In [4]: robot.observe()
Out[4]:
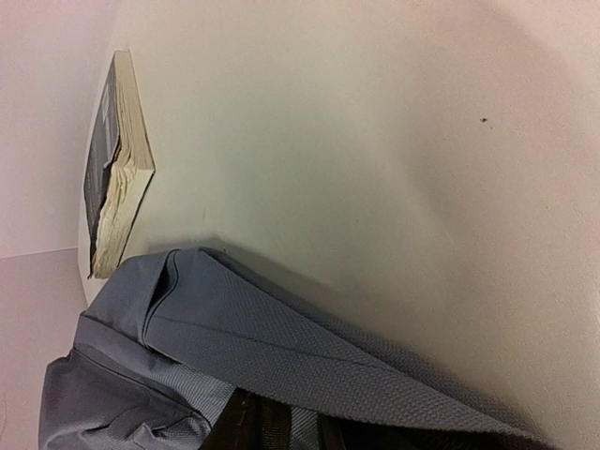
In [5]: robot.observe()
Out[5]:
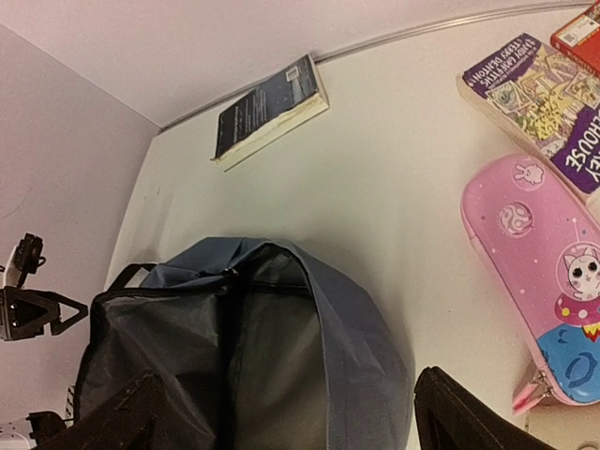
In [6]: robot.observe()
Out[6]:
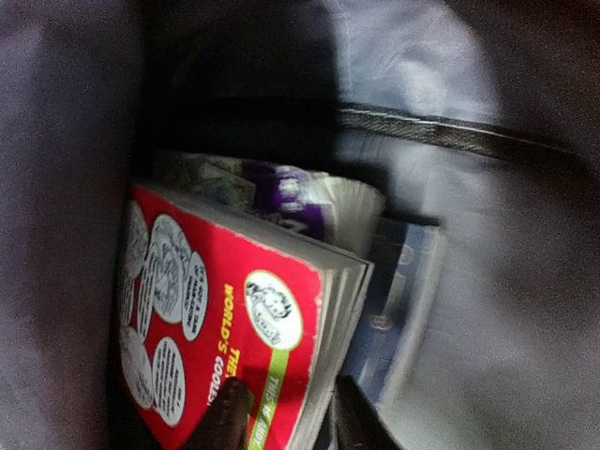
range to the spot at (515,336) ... 93 millimeters.
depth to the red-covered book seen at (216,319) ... 97 millimeters.
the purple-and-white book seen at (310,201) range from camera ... 100 millimeters.
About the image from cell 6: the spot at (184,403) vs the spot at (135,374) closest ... The spot at (184,403).
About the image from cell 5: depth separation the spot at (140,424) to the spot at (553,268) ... 119 millimeters.
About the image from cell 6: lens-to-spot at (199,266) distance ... 103 millimeters.
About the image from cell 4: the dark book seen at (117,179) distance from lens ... 201 millimeters.
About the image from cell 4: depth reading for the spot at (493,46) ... 60 millimeters.
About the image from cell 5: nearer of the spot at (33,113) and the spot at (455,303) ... The spot at (455,303).
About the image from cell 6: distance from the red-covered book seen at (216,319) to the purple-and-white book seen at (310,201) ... 47 millimeters.
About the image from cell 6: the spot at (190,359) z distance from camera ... 102 millimeters.
